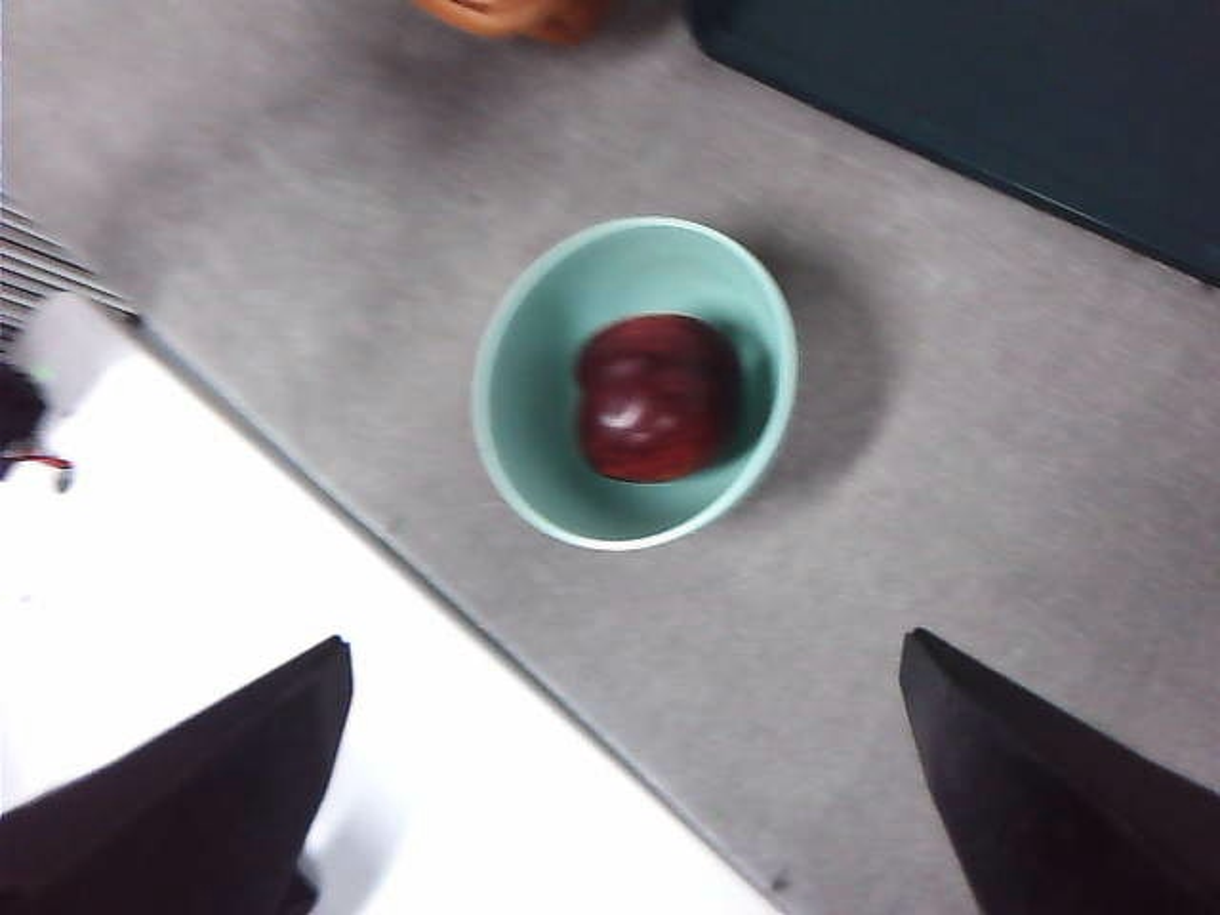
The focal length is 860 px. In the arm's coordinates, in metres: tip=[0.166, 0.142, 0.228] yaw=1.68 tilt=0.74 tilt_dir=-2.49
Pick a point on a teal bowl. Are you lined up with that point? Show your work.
Teal bowl: at (645, 265)
Going straight down, the gripper lands at: (867, 671)
Gap right in the picture ≈ -0.068 m
Gap up in the picture ≈ 0.149 m
Picture right, in the arm's axes = (cos(yaw), sin(yaw)) = (cos(1.68), sin(1.68)) = (-0.109, 0.994)
Picture up, in the arm's axes = (-sin(yaw), cos(yaw)) = (-0.994, -0.109)
Move = gap right × picture right + gap up × picture up = -0.068 × (-0.109, 0.994) + 0.149 × (-0.994, -0.109) = (-0.141, -0.084) m
New position = tip + move = (0.166, 0.142) + (-0.141, -0.084) = (0.025, 0.058) m
Distance to move = √((-0.141)² + (-0.084)²) = 0.164 m
Lined up (within 0.02 m)? 0.164 ≥ 0.02, so no
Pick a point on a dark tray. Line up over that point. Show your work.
Dark tray: at (1077, 105)
Going straight down, the gripper lands at: (867, 671)
Gap right in the picture ≈ 0.085 m
Gap up in the picture ≈ 0.197 m
Picture right, in the arm's axes = (cos(yaw), sin(yaw)) = (cos(1.68), sin(1.68)) = (-0.109, 0.994)
Picture up, in the arm's axes = (-sin(yaw), cos(yaw)) = (-0.994, -0.109)
Move = gap right × picture right + gap up × picture up = 0.085 × (-0.109, 0.994) + 0.197 × (-0.994, -0.109) = (-0.205, 0.063) m
New position = tip + move = (0.166, 0.142) + (-0.205, 0.063) = (-0.039, 0.205) m
Distance to move = √((-0.205)² + 0.063²) = 0.214 m
Lined up before moving (within 0.02 m)? 0.214 ≥ 0.02, so no
